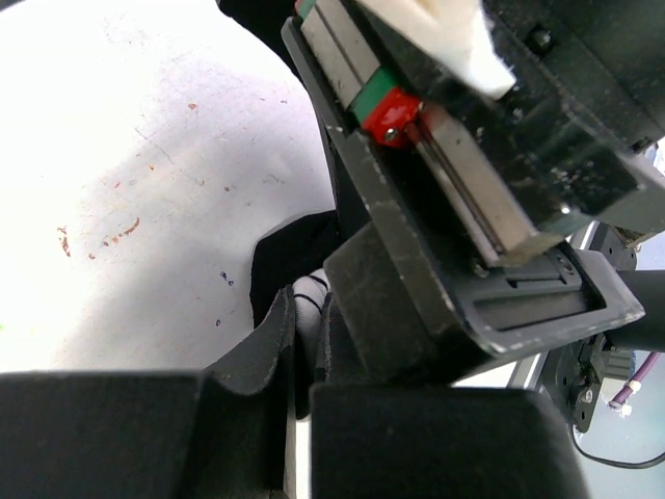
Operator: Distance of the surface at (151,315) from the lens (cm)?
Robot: around 13.3 centimetres
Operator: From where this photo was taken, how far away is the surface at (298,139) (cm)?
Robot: around 17.3 centimetres
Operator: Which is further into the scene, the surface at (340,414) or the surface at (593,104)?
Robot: the surface at (593,104)
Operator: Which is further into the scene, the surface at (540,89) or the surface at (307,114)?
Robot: the surface at (307,114)
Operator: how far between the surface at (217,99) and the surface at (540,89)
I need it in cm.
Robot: around 12.8 centimetres
